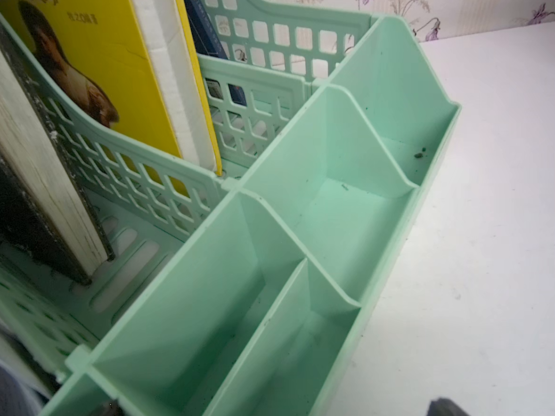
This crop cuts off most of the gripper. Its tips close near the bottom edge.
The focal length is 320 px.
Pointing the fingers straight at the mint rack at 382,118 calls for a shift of 8.3 centimeters to the right and 5.3 centimeters up.
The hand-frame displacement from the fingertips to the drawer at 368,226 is 5.5 centimeters to the right, 0.6 centimeters up and 11.2 centimeters forward.
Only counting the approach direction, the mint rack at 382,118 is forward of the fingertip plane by 20.1 centimeters.
